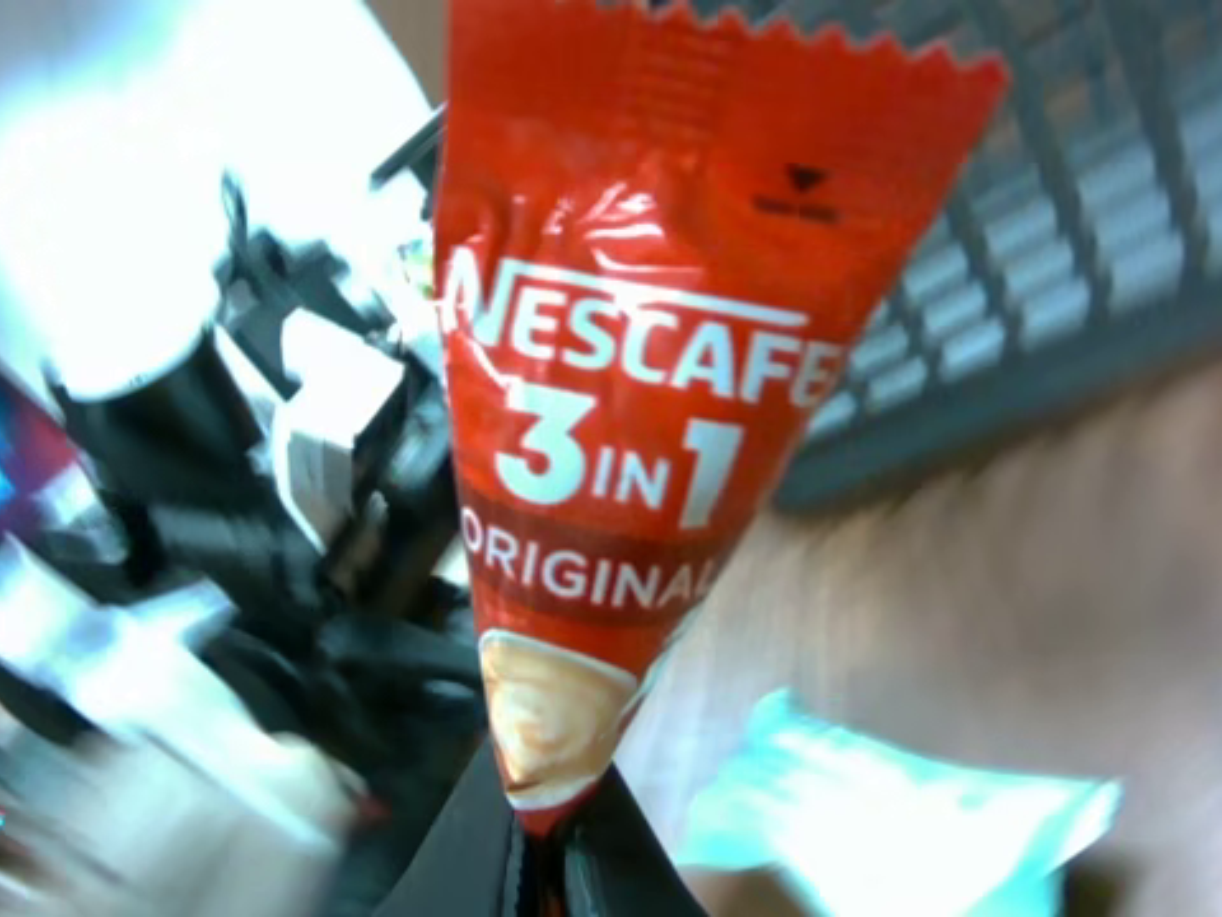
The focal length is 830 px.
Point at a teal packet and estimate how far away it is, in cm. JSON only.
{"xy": [897, 831], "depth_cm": 25.1}
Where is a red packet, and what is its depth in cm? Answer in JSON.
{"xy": [698, 169], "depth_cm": 5.9}
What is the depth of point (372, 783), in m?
0.445
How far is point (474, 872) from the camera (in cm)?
6.1
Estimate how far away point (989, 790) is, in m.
0.251
